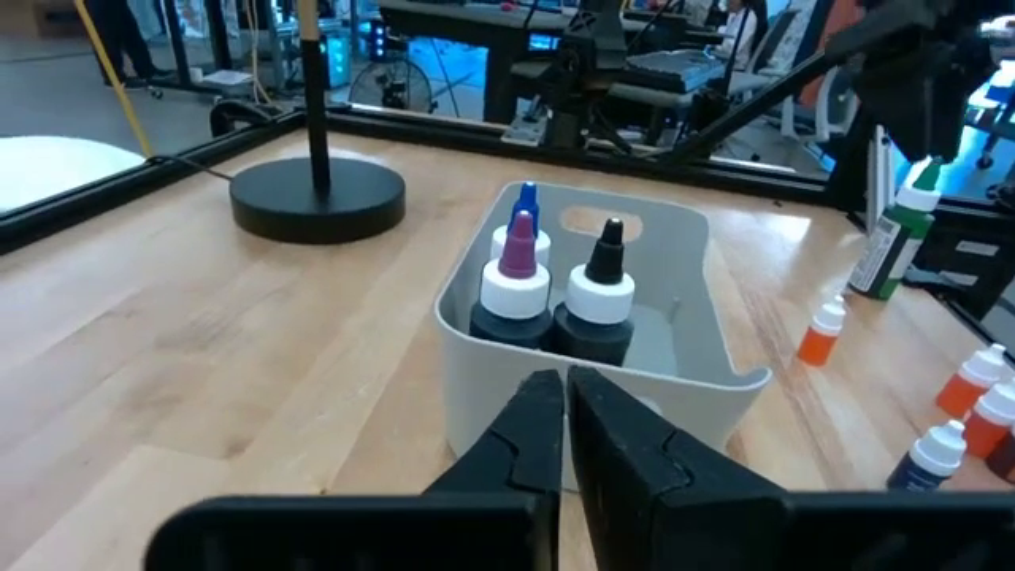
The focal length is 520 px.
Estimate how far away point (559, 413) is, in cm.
8.1
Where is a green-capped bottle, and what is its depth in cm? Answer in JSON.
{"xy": [893, 243], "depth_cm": 41.6}
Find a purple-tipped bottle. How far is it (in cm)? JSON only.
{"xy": [509, 318], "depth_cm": 21.5}
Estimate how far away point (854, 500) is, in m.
0.035
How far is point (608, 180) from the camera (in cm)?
66.1
